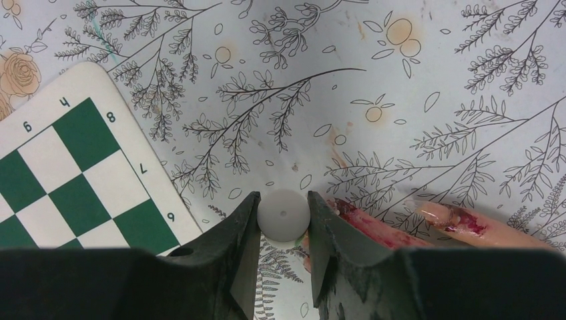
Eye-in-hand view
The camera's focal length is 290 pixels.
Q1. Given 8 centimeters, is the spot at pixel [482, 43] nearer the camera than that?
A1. No.

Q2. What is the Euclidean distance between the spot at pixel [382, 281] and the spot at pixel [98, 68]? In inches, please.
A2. Roughly 7.9 inches in a straight line.

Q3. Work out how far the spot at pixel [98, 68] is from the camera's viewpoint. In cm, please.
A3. I'd estimate 17.5 centimeters.

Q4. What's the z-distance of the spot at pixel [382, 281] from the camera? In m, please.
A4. It's about 0.040 meters away.

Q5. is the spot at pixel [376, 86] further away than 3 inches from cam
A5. Yes.

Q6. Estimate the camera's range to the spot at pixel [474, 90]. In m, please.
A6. Maybe 0.144 meters.

